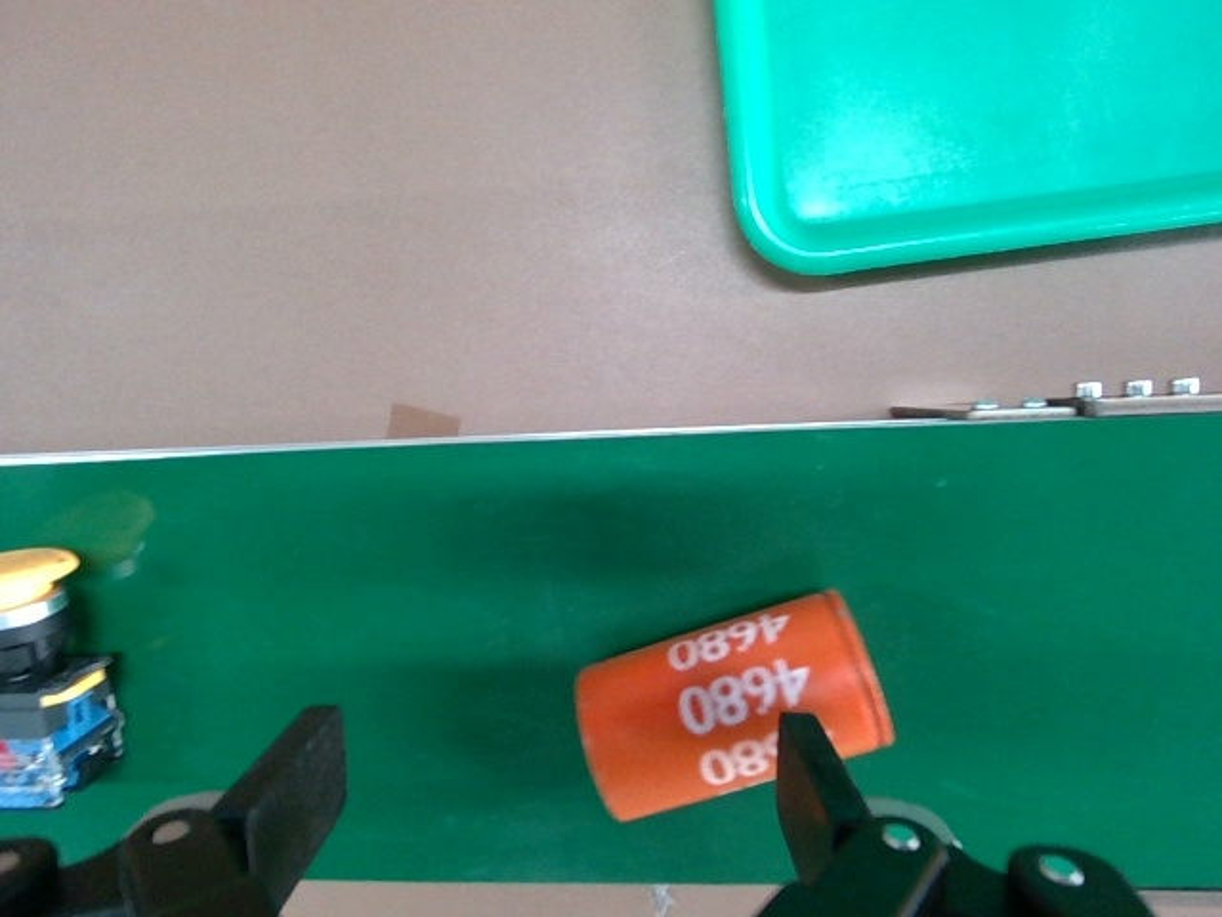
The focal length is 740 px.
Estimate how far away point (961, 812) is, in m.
0.233
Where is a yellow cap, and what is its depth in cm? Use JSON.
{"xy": [31, 572], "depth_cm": 22.7}
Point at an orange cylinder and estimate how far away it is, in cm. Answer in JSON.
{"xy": [676, 715], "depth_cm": 20.5}
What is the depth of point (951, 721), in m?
0.231
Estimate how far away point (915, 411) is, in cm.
28.5
